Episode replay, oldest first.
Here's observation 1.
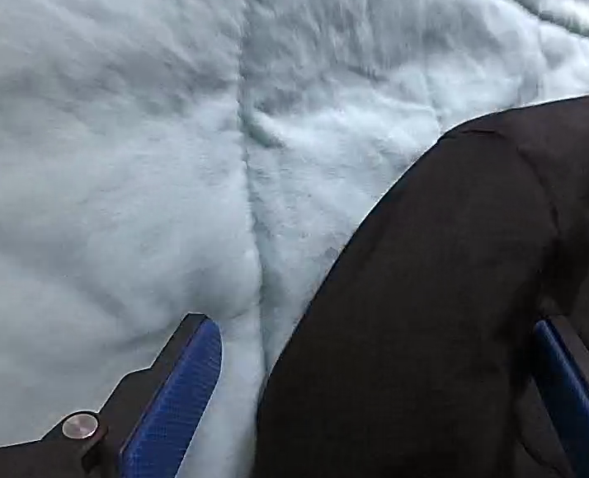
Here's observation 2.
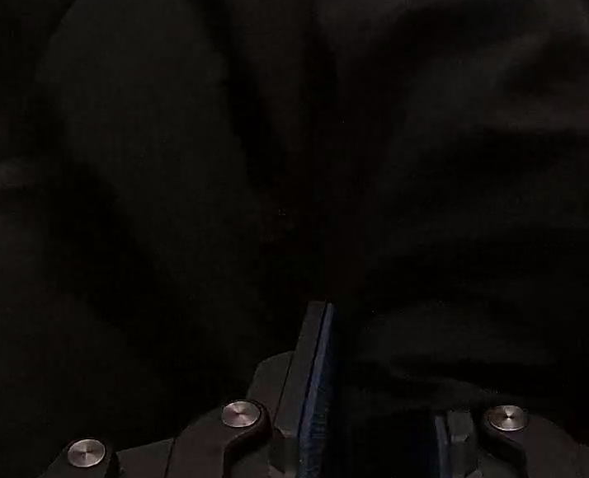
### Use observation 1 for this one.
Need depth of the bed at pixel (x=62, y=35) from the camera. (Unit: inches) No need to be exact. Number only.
4

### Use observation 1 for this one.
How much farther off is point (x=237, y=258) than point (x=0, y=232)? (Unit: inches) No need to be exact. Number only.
1

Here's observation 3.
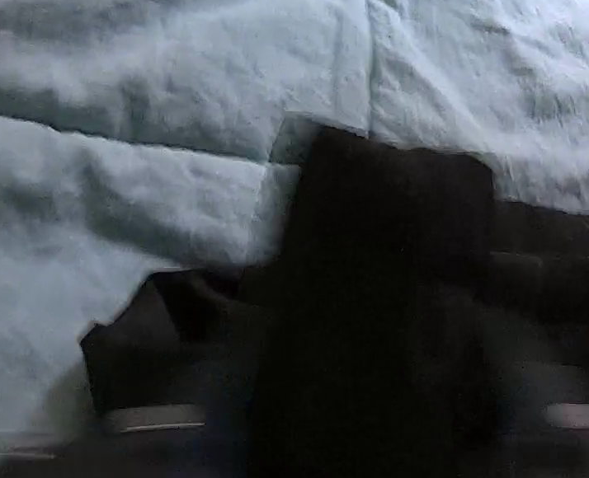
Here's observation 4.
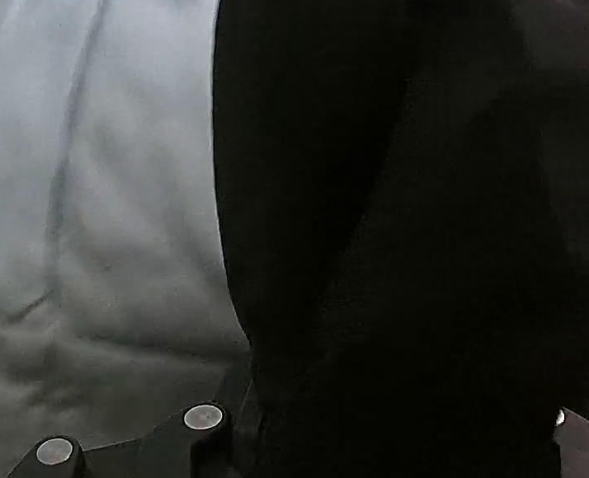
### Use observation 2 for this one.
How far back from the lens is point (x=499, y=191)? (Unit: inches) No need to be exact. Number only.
4

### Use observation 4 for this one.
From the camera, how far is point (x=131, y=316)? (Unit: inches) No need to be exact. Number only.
10

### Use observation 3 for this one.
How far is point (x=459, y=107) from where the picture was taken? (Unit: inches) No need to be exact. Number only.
8

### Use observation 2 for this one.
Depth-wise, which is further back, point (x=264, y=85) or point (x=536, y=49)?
point (x=264, y=85)

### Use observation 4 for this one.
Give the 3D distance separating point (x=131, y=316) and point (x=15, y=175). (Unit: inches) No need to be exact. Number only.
4

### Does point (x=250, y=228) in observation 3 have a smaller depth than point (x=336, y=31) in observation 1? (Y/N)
N.

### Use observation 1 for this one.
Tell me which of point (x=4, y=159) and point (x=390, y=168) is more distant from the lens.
point (x=390, y=168)

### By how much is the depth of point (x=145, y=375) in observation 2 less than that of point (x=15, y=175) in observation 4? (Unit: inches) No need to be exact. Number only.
3

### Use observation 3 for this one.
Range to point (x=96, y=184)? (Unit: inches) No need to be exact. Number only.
6

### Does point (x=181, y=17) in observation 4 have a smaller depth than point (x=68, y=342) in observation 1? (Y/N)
N.

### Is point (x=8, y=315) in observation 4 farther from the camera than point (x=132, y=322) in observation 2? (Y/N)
Y.

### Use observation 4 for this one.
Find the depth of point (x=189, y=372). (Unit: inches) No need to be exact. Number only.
10

